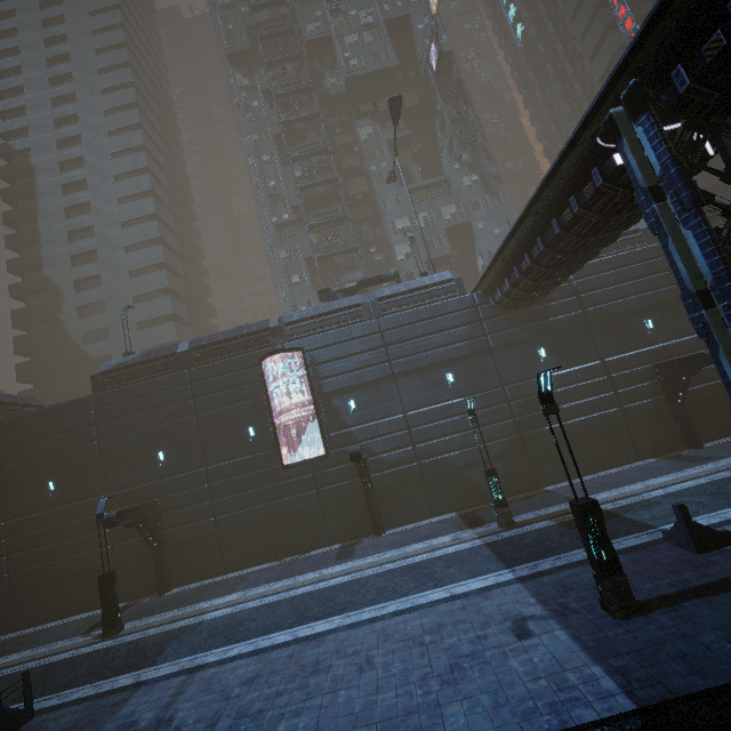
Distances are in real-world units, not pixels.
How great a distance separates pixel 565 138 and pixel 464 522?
175 feet

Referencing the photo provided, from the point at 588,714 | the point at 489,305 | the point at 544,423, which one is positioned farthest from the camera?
the point at 489,305

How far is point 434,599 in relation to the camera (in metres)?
11.2

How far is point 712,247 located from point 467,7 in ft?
317

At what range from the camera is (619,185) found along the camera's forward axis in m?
10.8

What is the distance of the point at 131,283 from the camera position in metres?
38.9

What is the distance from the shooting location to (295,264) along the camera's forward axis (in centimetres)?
3862

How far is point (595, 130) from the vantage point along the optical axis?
10836 mm

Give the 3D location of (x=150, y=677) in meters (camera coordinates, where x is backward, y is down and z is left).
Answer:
(-11.09, 9.48, 6.53)

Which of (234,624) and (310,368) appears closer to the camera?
(234,624)

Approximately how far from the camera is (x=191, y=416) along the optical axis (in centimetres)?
2178

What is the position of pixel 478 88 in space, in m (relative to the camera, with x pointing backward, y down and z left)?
(-70.56, -53.47, -21.72)

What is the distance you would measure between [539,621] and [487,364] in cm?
1479

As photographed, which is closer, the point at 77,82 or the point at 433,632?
the point at 433,632

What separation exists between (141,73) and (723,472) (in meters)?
68.2

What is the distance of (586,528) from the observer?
8.43 metres

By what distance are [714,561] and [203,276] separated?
5509 centimetres

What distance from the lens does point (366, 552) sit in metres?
17.5

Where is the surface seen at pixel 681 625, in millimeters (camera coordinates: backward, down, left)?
(-7402, 5263, -6396)

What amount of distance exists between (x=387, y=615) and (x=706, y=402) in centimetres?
2197

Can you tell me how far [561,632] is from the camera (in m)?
8.16

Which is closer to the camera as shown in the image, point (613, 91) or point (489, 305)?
point (613, 91)

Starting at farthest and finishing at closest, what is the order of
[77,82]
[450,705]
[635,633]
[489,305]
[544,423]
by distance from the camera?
[77,82], [489,305], [544,423], [635,633], [450,705]
